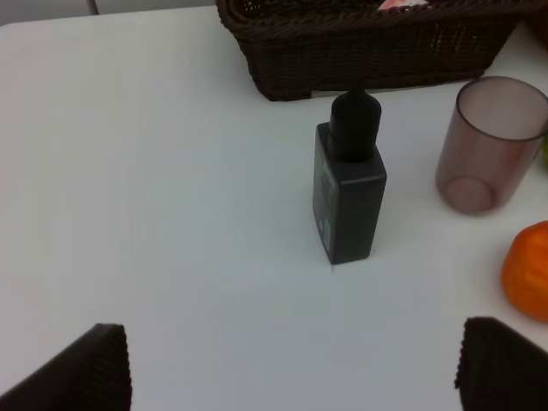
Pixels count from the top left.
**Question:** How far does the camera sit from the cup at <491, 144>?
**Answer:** Approximately 37.7 centimeters.

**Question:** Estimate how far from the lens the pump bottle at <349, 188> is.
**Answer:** Its depth is about 35.0 centimeters.

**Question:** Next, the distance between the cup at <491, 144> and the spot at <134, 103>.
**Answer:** Roughly 35.9 centimeters in a straight line.

